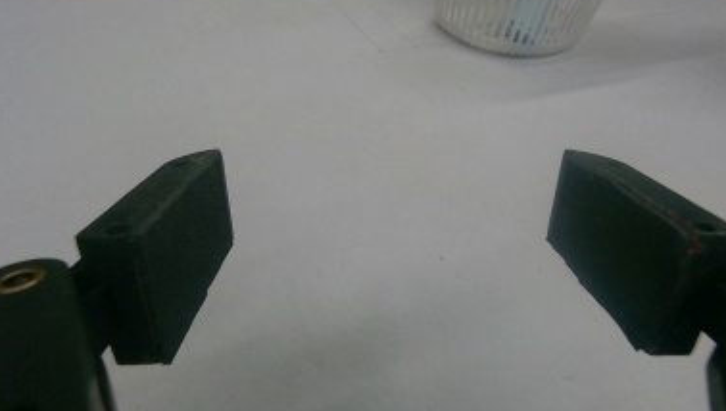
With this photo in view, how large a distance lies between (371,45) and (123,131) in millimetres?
175

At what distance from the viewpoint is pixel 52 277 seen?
0.065 m

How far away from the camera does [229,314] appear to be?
0.493 feet

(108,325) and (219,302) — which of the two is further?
(219,302)

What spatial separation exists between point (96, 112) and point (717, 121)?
390 mm

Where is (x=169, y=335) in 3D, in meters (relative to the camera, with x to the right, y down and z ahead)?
(-0.035, 0.023, 0.076)

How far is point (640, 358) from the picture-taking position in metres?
0.155

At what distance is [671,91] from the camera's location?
305 millimetres

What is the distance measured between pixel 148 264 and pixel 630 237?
0.289ft

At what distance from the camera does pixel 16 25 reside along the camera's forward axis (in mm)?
267

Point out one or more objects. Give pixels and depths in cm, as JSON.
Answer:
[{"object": "basket", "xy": [525, 8], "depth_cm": 28.2}]

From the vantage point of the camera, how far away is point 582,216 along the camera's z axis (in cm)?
9.3

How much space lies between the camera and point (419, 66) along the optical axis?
0.289 meters

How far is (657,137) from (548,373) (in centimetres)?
19.6

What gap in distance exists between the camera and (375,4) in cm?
35.3

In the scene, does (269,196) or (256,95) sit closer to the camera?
(269,196)

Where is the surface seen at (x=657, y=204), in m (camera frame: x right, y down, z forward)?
(0.054, 0.000, 0.075)

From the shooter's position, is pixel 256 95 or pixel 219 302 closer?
pixel 219 302
